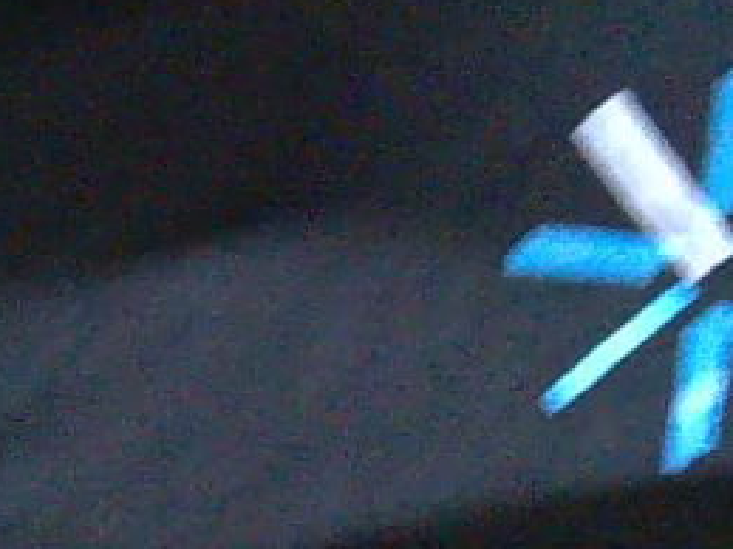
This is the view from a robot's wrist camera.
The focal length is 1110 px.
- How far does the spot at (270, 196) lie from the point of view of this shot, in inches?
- It's about 5.9 inches away.
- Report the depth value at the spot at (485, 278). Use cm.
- Its depth is about 15.6 centimeters.
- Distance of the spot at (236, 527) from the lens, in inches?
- About 6.0 inches from the camera.
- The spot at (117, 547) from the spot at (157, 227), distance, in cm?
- 4.5 centimeters or so.
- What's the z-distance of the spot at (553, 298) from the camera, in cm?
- Maybe 15.8 centimeters.
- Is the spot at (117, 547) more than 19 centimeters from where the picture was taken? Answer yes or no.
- No
